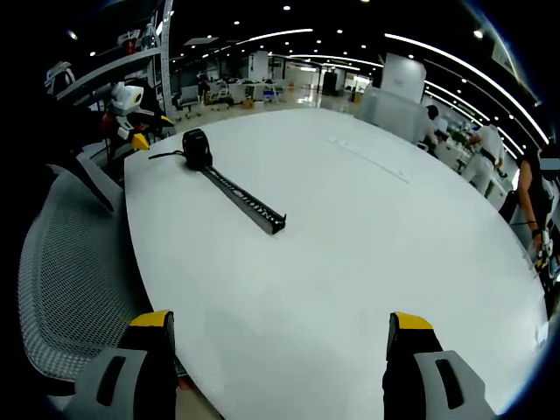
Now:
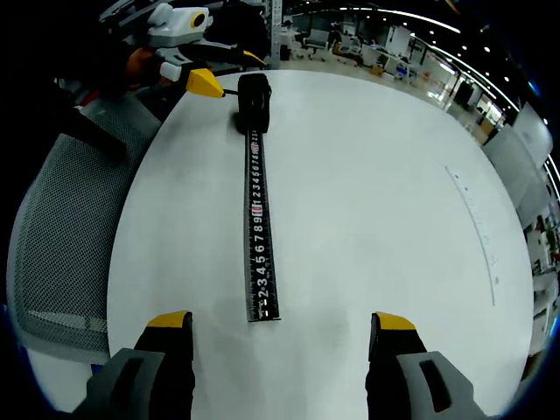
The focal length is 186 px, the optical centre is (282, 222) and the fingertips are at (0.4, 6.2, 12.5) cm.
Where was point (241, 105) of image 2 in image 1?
[189, 152]
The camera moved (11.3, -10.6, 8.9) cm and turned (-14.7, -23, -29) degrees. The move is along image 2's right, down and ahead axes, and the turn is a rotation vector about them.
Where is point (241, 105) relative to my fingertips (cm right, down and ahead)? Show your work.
Match in image 1: (189, 152)
Lens distortion: significant, but it mostly cancels in the depth
Corrected for the turn = (189, 152) rotated by (14.7, 23, 29) degrees = (320, 77)
Shift in x = 320 - 241 = 79 px
Pixels from centre = 320 - 282 = 38 px
Depth = (focal length * move right - pixels from centre * move ahead) / shift = (186 * 11.3 - 38 * 8.9) / 79 = (2101.8 - 338.2) / 79 = 1763.6 / 79 = 22.3 cm
Right of the camera ≈ -5.8 cm
Down from the camera ≈ -16.8 cm
Offset = (right, down, depth) - fingertips = (-5.8, -16.8, 22.3) - (0.4, 6.2, 12.5) = (-6.2, -23.0, 9.8) cm
Would closing now pinch that exact spot? no
